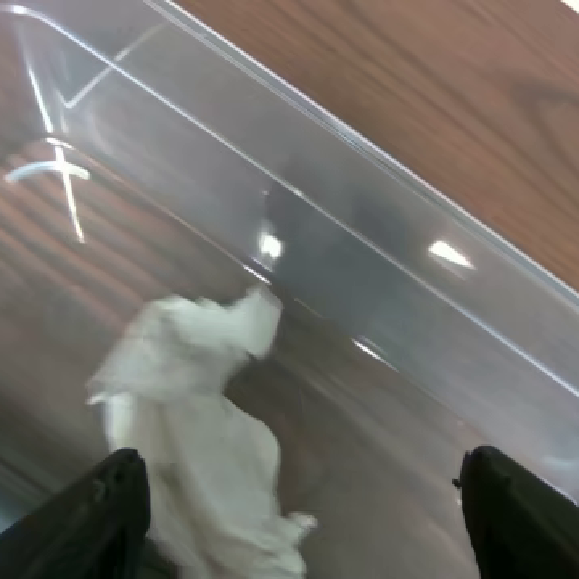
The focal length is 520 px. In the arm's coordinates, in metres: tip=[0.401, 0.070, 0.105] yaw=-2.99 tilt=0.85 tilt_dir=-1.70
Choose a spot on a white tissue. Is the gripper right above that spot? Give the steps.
White tissue: pixel (177, 356)
Spot straight below the gripper: (216, 478)
Error right in the image: about -0.016 m
Error up in the image: about 0.042 m
Image right, in the arm's axes = (cos(yaw), sin(yaw)) = (cos(-2.99), sin(-2.99)) = (-0.989, -0.151)
Image up, in the arm's axes = (-sin(yaw), cos(yaw)) = (0.151, -0.989)
Move = error right * image right + error up * image up = -0.016 * (-0.989, -0.151) + 0.042 * (0.151, -0.989) = (0.022, -0.039) m
New position = tip + move = (0.401, 0.070) + (0.022, -0.039) = (0.423, 0.031) m
Distance to move = sqrt(0.022^2 + (-0.039)^2) = 0.045 m
Lined up (within 0.02 m)? 0.045 >= 0.02, so no
